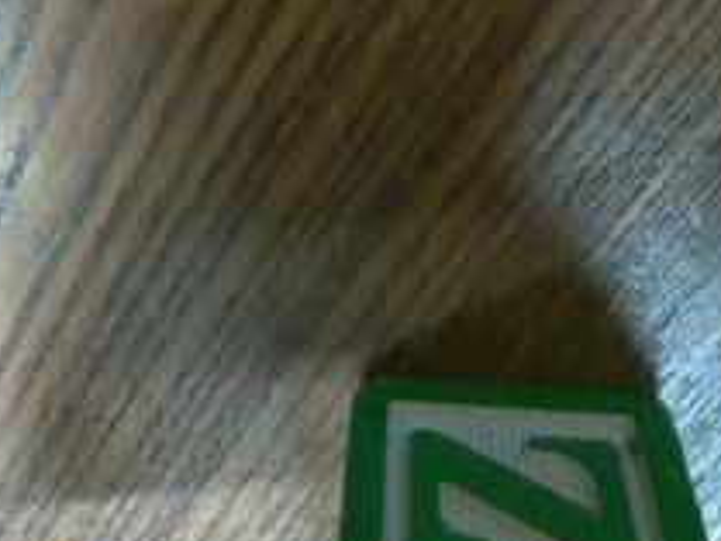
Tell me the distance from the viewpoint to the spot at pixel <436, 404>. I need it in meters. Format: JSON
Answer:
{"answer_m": 0.10}
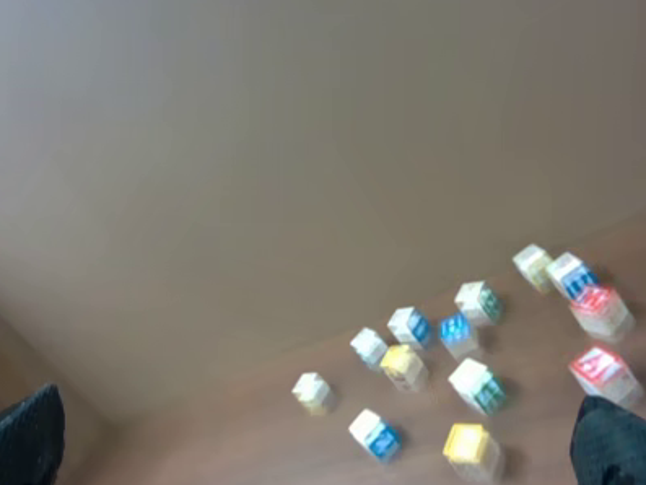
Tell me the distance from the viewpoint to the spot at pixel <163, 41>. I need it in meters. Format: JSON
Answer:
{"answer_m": 0.59}
